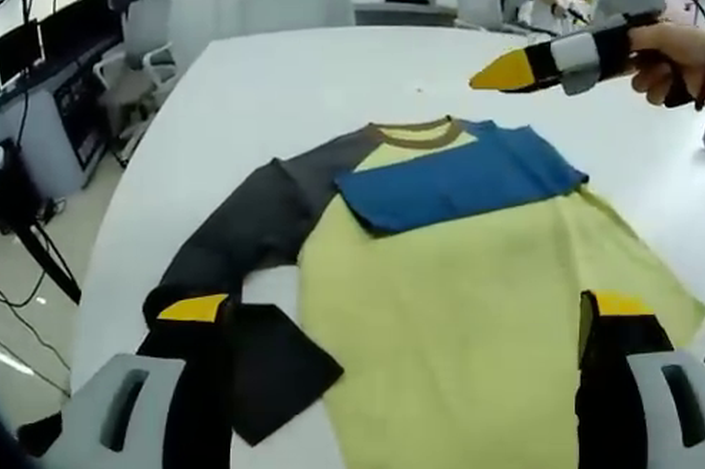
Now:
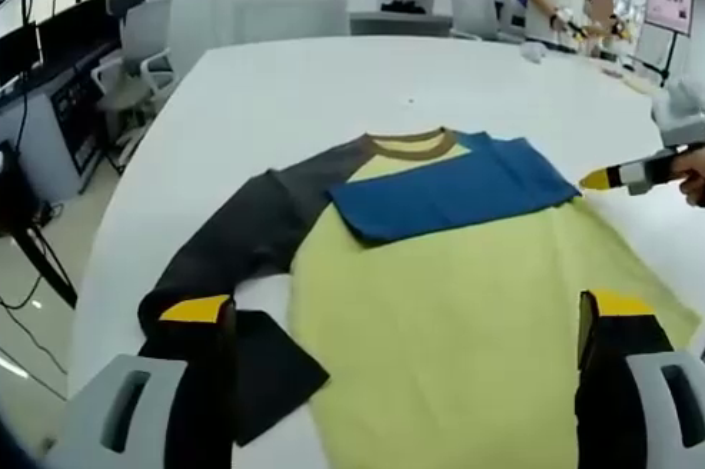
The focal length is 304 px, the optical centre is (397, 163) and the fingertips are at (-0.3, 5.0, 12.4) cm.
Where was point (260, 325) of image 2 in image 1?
[270, 318]
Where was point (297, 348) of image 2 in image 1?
[309, 342]
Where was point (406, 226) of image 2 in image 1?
[414, 216]
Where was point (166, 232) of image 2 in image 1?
[172, 224]
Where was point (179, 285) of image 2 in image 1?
[185, 278]
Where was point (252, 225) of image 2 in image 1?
[259, 215]
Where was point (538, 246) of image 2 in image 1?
[546, 236]
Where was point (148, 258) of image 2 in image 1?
[153, 251]
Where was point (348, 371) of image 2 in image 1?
[360, 364]
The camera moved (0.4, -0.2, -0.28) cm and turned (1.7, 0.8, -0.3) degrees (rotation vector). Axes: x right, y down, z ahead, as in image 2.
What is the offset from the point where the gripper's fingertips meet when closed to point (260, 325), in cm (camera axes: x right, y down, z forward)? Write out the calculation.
Same point in image 1: (270, 318)
Lens distortion: too large to triangulate
Depth by eye ≈ 18.0 cm
Right of the camera ≈ -9.8 cm
Down from the camera ≈ 11.7 cm
Offset = (right, down, depth) - fingertips = (-9.8, 11.7, 18.0) - (-0.3, 5.0, 12.4) = (-9.5, 6.7, 5.6) cm
Would closing now pinch that exact spot? no
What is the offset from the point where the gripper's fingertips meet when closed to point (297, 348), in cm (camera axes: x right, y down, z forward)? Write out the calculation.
Same point in image 1: (309, 342)
Lens distortion: too large to triangulate
Depth by eye ≈ 17.1 cm
Right of the camera ≈ -6.8 cm
Down from the camera ≈ 12.7 cm
Offset = (right, down, depth) - fingertips = (-6.8, 12.7, 17.1) - (-0.3, 5.0, 12.4) = (-6.5, 7.7, 4.7) cm
Would closing now pinch that exact spot? no
